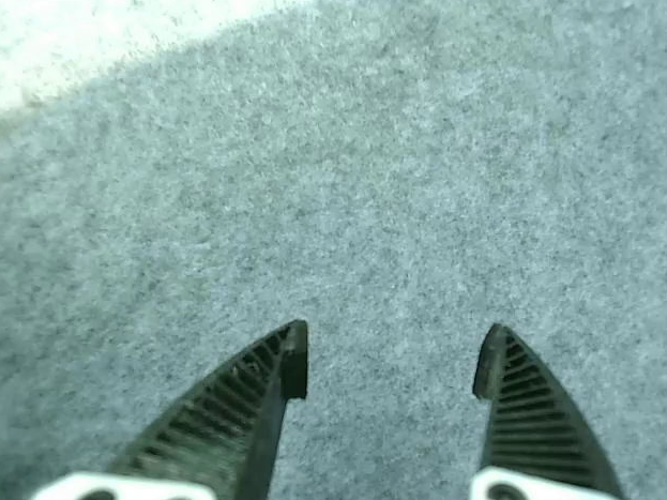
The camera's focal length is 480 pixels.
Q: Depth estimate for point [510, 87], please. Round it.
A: 0.18 metres
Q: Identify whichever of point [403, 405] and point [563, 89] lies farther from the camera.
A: point [563, 89]
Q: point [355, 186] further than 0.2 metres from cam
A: no
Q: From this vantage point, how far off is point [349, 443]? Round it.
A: 0.14 metres
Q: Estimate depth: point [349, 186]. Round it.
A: 0.16 metres
